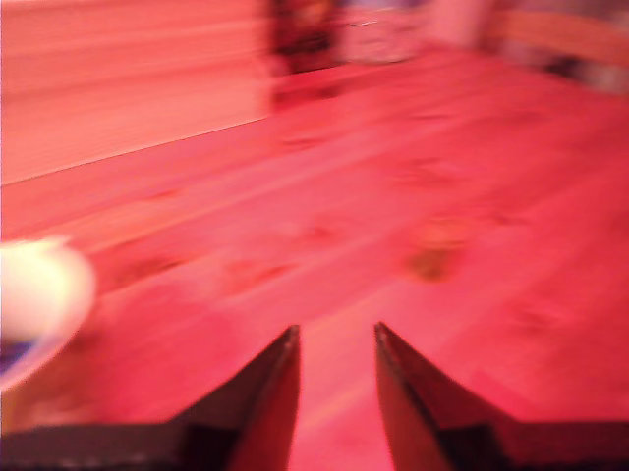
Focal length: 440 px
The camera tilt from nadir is 52°.
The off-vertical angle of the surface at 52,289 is 8°.
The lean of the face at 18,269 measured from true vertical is 6°.
